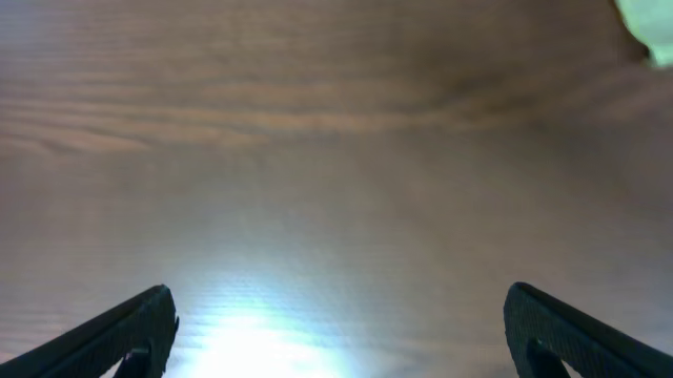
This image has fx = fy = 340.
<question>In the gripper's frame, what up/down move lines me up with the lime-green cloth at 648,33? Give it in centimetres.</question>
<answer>The TCP, moving up or down in gripper coordinates to center on the lime-green cloth at 648,33, needs to go 7.1 centimetres up.</answer>
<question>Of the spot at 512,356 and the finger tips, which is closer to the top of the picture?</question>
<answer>The finger tips are nearer the top of the picture than the spot at 512,356.</answer>
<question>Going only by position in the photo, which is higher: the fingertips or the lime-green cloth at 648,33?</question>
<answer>The lime-green cloth at 648,33 is higher in the photo.</answer>
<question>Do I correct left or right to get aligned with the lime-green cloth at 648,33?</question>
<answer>For alignment with the lime-green cloth at 648,33, the direction of travel is right.</answer>
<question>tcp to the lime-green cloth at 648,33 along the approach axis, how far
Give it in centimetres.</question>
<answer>Along the tool axis, the lime-green cloth at 648,33 sits beyond the tool tip by 20.6 centimetres.</answer>
